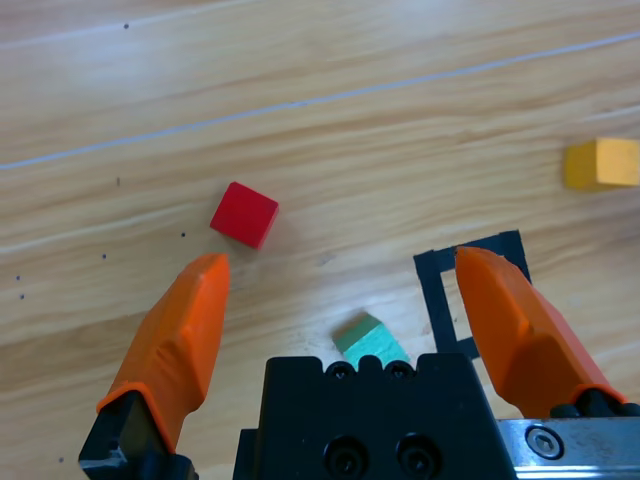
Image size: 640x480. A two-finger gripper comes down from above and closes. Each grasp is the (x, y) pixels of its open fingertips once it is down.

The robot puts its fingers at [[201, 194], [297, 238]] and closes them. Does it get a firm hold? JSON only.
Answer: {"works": true}

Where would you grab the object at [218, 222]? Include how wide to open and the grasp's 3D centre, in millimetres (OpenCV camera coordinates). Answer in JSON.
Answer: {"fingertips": [[213, 203], [283, 234]], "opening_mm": 63, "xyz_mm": [-59, -20, 326]}

